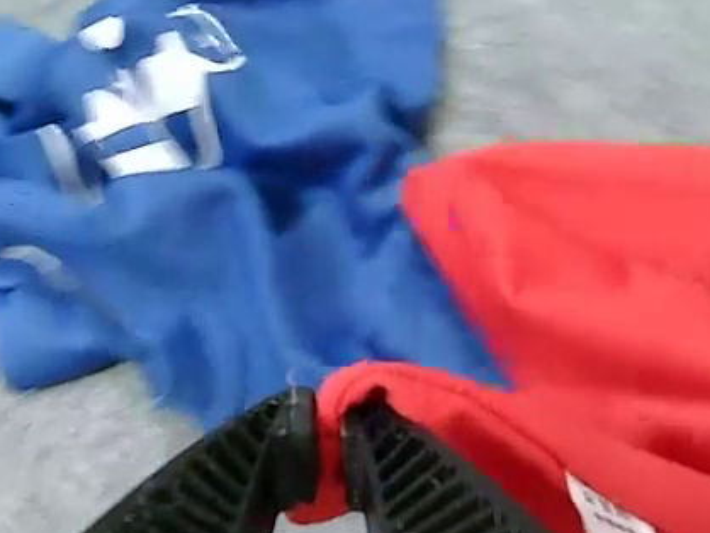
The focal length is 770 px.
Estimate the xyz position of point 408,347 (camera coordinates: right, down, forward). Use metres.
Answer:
(0.018, 0.028, 0.264)

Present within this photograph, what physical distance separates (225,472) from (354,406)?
0.105 feet

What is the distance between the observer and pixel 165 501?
100mm

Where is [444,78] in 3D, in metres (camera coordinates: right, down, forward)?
(0.033, -0.070, 0.291)

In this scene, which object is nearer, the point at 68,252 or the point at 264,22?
the point at 68,252

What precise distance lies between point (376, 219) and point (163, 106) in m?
0.080

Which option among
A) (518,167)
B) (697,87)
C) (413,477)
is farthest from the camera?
(697,87)

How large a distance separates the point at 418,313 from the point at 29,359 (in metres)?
0.137

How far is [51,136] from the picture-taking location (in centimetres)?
26.2

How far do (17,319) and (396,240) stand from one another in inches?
5.36

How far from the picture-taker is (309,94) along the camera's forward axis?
26.2cm

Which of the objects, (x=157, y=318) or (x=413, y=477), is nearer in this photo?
(x=413, y=477)

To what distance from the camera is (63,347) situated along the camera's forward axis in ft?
0.883

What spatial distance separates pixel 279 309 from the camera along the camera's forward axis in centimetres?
24.2

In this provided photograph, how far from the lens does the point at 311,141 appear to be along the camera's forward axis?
25.5 centimetres

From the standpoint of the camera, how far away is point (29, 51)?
26.4cm

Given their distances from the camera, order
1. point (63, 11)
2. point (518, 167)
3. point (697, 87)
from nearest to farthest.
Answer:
point (518, 167), point (697, 87), point (63, 11)

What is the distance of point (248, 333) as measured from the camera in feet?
0.817

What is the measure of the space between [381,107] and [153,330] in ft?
0.342

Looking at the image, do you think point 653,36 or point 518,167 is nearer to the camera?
point 518,167

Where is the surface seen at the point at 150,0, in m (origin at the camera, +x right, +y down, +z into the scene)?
(-0.071, -0.092, 0.270)

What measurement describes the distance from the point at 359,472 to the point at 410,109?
17.4cm

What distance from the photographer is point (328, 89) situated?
273mm
